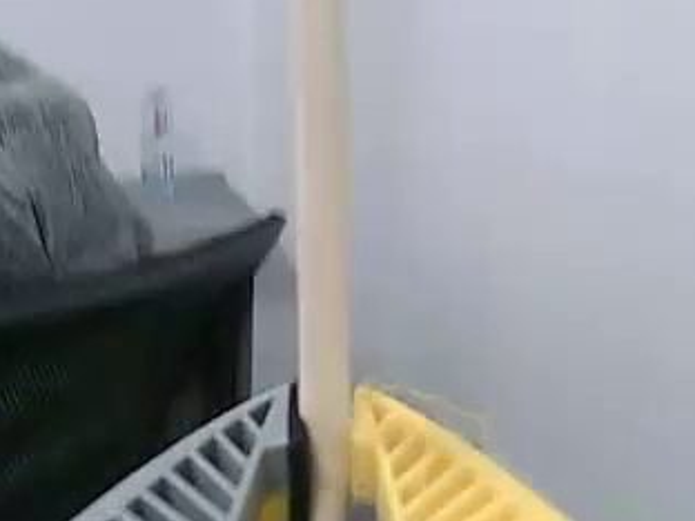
Input: Is it point (157,3) or point (573,357) that's closer to the camera?
Output: point (573,357)
Input: Which sits closer to the camera, point (475,65) or point (584,201), in this frame?
Output: point (584,201)
Input: Report the point-to-point distance between point (627,266) and point (475,65).
Output: 1.3 feet
Input: camera to point (627,266) distance pls
Output: 3.6 feet
Input: How far is point (402,139) from me, looking through this camera?
Output: 5.2 feet
